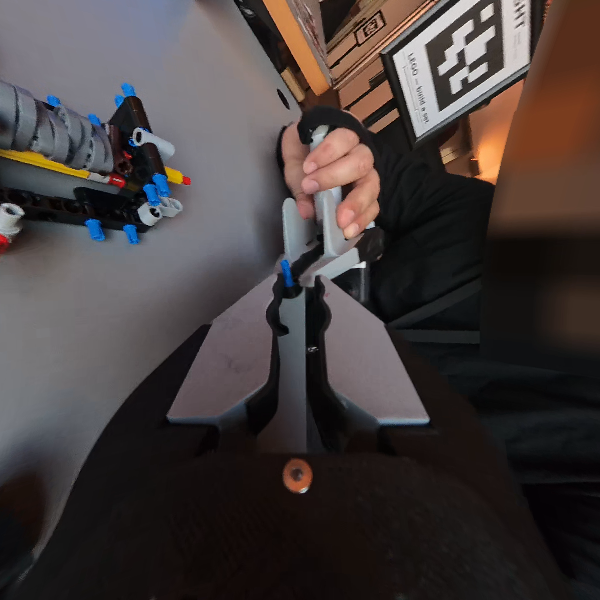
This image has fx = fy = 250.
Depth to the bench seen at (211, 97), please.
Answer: 9.7 inches
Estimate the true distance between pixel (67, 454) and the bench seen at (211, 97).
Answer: 11.7 inches
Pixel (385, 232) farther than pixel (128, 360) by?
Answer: 12.7 inches
